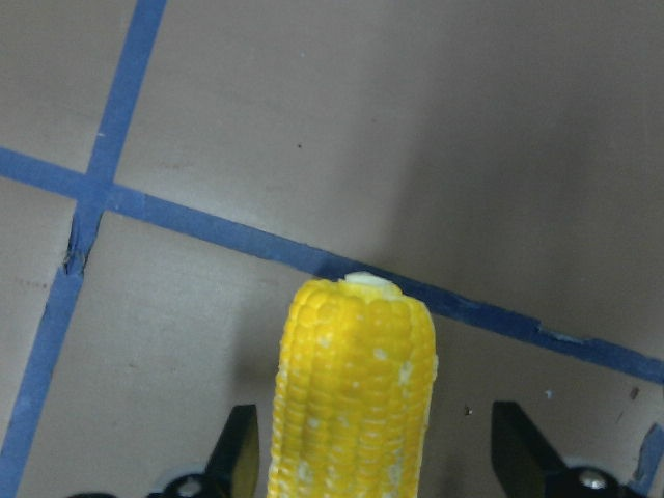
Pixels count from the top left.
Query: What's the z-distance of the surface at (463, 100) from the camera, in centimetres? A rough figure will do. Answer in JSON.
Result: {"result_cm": 18}
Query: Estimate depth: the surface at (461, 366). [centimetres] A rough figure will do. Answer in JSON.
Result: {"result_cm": 19}
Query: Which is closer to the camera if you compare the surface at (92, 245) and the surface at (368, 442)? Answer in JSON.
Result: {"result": "surface at (368, 442)"}
